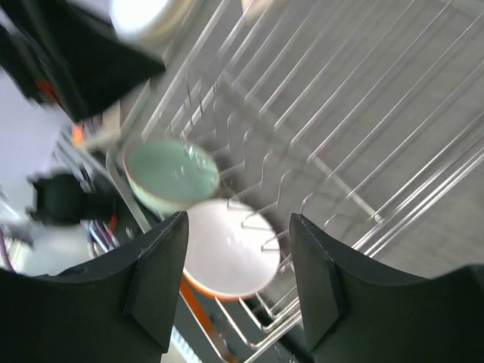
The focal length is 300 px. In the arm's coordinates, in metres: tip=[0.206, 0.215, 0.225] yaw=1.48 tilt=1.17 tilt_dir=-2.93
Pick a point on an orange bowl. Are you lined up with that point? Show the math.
Orange bowl: pixel (231, 259)
Spot straight below the gripper: (351, 230)
Offset right in the picture ≈ -0.108 m
Offset up in the picture ≈ -0.031 m
Picture right, in the arm's axes = (cos(yaw), sin(yaw)) = (cos(1.48), sin(1.48)) = (0.091, 0.996)
Picture up, in the arm's axes = (-sin(yaw), cos(yaw)) = (-0.996, 0.091)
Move = offset right × picture right + offset up × picture up = -0.108 × (0.091, 0.996) + (-0.031) × (-0.996, 0.091) = (0.021, -0.110) m
Goal = tip + move = (0.206, 0.215) + (0.021, -0.110) = (0.227, 0.105) m
Length of the move = √(0.021² + (-0.110)²) = 0.112 m
Lined up (within 0.02 m)? 0.112 ≥ 0.02, so no
